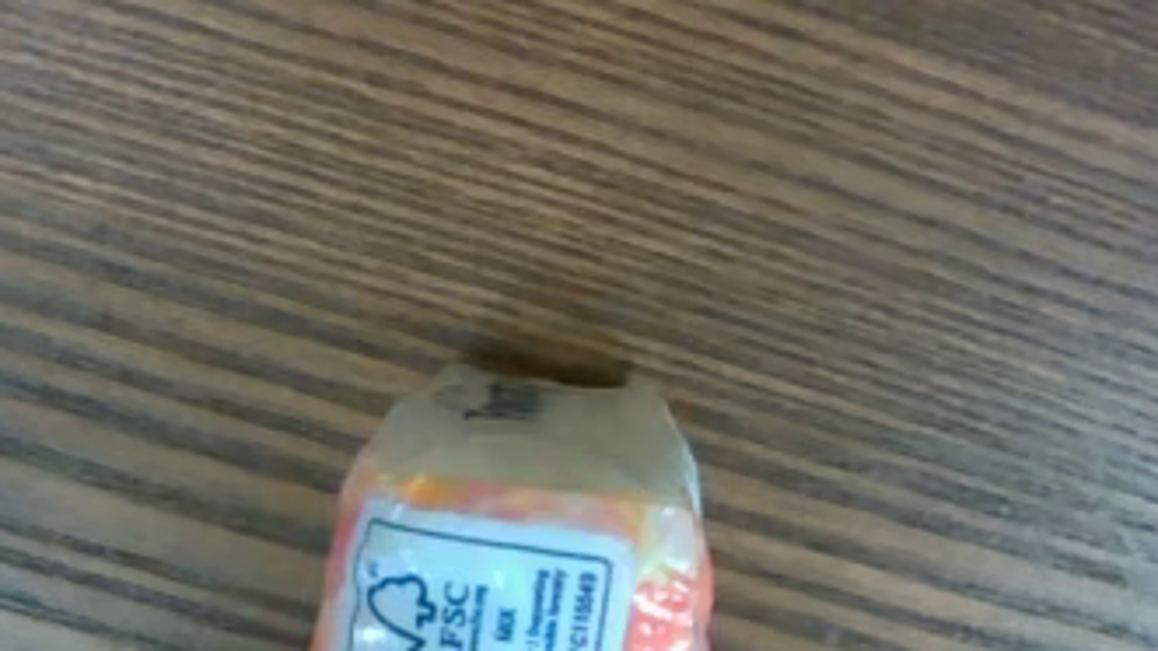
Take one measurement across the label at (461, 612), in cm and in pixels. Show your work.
Real size ≈ 1.9 cm
Edges: (349, 594), (622, 638)
Apparent size = √((622 − 349)² + (638 − 594)²) = 277 px
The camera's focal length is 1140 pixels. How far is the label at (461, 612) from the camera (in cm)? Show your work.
Depth = focal length × real size / apparent size = 1140 × 1.9 / 277 = 7.8 cm
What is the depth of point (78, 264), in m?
0.12
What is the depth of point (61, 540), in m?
0.13
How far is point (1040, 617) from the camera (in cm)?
12.9
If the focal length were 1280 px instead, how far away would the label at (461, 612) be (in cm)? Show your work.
Depth = focal length × real size / apparent size = 1280 × 1.9 / 277 = 8.8 cm
